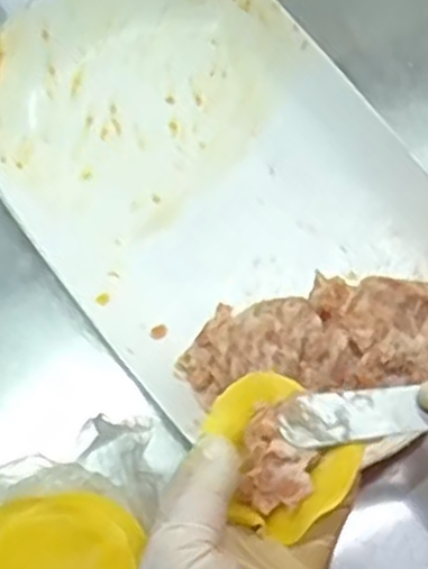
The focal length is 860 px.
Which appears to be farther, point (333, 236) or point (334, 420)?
point (333, 236)

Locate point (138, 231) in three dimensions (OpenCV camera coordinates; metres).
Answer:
(-0.044, -0.030, 0.524)

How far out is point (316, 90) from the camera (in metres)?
0.533

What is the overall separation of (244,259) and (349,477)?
202 millimetres

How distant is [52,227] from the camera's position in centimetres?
51.9

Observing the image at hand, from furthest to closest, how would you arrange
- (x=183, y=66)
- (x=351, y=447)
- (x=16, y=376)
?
1. (x=183, y=66)
2. (x=16, y=376)
3. (x=351, y=447)

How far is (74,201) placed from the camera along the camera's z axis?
53.1cm

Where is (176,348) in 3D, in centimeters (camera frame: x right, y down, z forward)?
(-2.1, 3.7, 48.8)

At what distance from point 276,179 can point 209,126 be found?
5.5 centimetres

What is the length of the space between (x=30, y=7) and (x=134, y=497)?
1.009 feet

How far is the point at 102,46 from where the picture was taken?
0.573m

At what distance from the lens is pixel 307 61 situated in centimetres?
53.7

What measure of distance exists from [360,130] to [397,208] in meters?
0.051

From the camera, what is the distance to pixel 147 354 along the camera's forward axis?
1.583 ft

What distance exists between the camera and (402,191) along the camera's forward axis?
0.508m

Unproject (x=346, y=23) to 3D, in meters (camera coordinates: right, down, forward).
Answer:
(0.087, -0.167, 0.584)

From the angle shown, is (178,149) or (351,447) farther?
(178,149)

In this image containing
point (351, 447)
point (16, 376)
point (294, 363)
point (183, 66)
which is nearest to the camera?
point (351, 447)

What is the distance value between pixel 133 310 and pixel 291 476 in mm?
188

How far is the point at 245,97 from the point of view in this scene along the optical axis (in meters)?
0.551

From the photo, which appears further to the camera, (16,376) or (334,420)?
(16,376)

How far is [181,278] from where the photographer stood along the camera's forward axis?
0.510 metres

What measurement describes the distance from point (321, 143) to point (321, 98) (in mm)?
27
